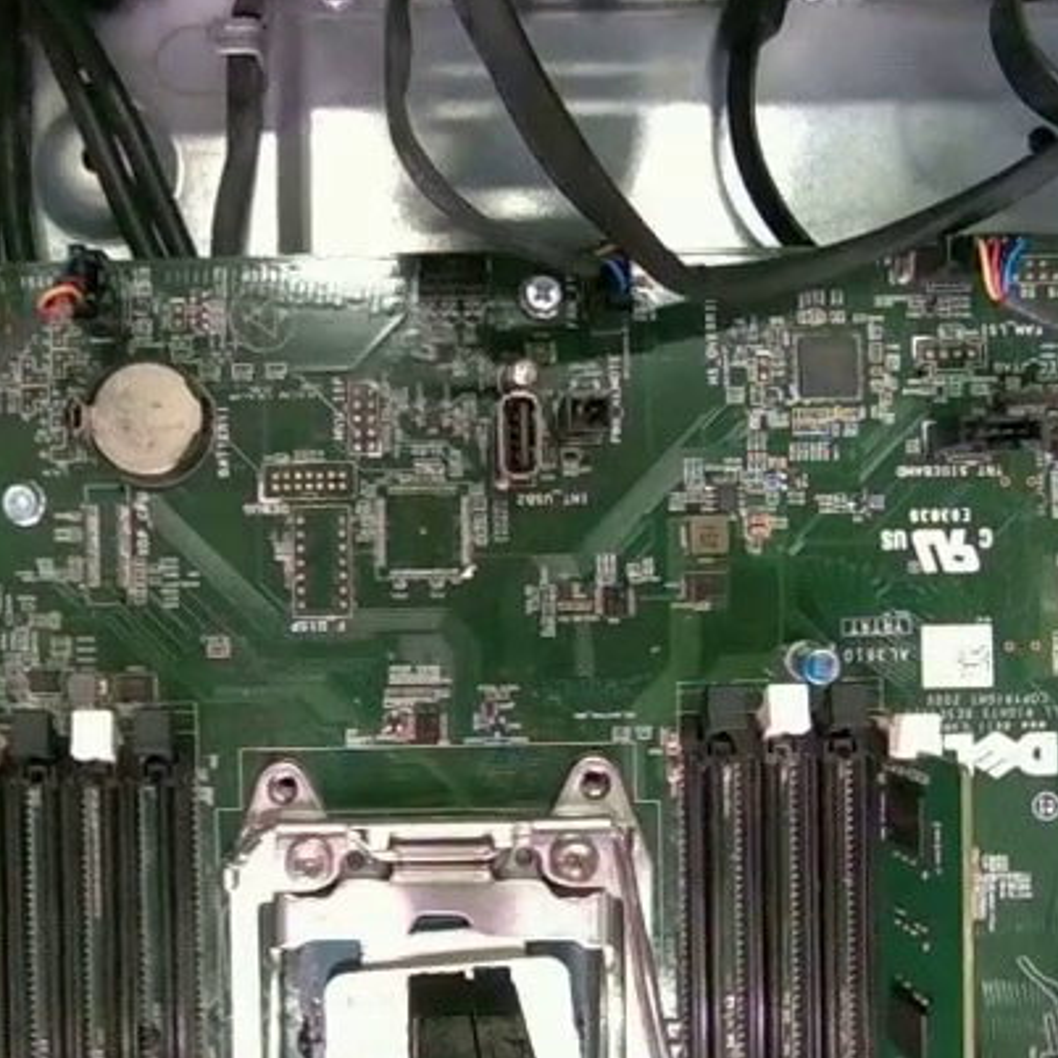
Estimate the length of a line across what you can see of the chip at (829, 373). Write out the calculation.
Physical size ≈ 1.2 cm
Edge pixels: (829, 332), (829, 398)
Size in pixels = 398 - 332 = 66 px
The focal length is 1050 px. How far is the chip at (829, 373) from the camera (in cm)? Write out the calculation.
Depth = focal length * physical size / size in pixels = 1050 * 1.2 / 66 = 19.1 cm
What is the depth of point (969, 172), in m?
0.202
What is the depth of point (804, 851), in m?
0.183
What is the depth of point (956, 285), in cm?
18.9
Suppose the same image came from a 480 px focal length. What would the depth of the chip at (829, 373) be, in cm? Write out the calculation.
Depth = focal length * physical size / size in pixels = 480 * 1.2 / 66 = 8.7 cm
